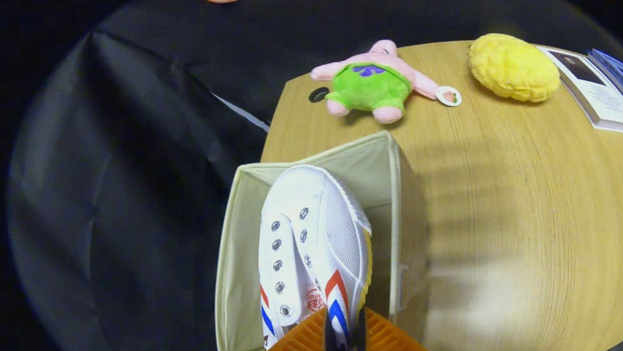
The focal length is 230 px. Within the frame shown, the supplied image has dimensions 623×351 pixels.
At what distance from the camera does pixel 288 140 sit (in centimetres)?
61.1

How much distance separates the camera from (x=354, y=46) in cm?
69.3

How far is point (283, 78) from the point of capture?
907mm

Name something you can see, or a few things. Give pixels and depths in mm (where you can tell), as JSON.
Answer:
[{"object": "wooden table", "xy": [541, 233], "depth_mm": 180}, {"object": "open beige fabric storage box", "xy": [395, 183]}, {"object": "white canvas shoe", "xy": [312, 239]}]

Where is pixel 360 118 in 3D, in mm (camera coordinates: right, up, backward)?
(100, 143, -486)

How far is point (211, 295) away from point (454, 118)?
98.2 centimetres

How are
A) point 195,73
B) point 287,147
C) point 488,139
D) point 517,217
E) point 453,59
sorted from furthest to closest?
point 195,73, point 287,147, point 453,59, point 488,139, point 517,217

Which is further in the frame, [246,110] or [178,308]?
[246,110]

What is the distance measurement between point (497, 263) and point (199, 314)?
93.2 centimetres

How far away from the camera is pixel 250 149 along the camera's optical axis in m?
1.111

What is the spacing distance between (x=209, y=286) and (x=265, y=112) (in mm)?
909

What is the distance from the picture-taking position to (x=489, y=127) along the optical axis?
291 millimetres

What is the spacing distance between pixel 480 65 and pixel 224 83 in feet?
3.139

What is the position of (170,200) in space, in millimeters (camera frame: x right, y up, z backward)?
(-528, -81, -757)

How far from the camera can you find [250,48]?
752 millimetres

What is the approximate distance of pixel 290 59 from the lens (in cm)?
80.6

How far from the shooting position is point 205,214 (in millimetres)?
863

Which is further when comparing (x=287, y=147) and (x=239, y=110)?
(x=239, y=110)
